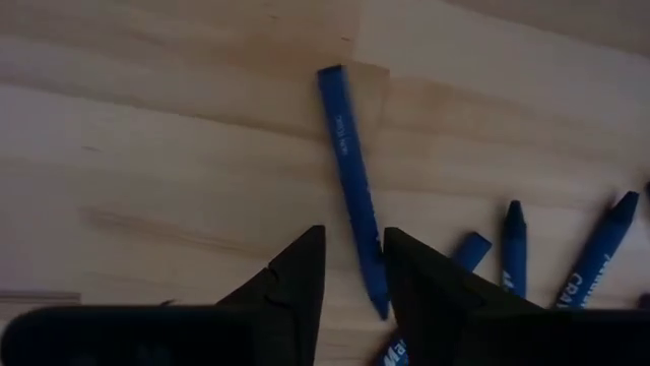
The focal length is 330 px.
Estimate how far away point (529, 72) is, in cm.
10.2
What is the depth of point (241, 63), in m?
0.09
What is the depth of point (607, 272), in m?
0.13
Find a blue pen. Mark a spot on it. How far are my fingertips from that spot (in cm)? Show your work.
Where the fingertips would meet: pixel (357, 243), depth: about 11.0 cm
Blue pen: pixel (605, 238), depth: about 12.4 cm
Forward = object depth - fingertip depth = 12.4 - 11.0 = 1.4 cm
Right of the fingertips: about 9.7 cm
Down from the fingertips: about 0.1 cm
Distance = sqrt(forward^2 + right^2 + down^2) = sqrt(1.4^2 + 9.7^2 + 0.1^2) = 9.8 cm
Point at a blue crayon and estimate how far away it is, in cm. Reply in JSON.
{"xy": [513, 232], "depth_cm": 11.6}
